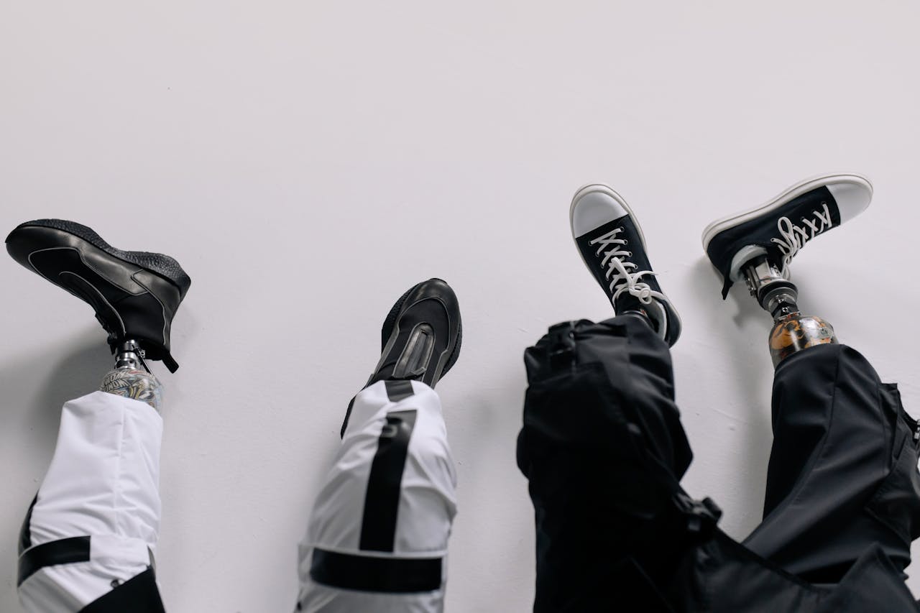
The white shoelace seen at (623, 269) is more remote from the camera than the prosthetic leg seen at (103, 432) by 20 centimeters.
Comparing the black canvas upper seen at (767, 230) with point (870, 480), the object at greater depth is the black canvas upper seen at (767, 230).
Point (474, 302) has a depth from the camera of 158 centimeters.
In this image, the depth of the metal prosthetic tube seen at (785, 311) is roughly 147 centimeters.
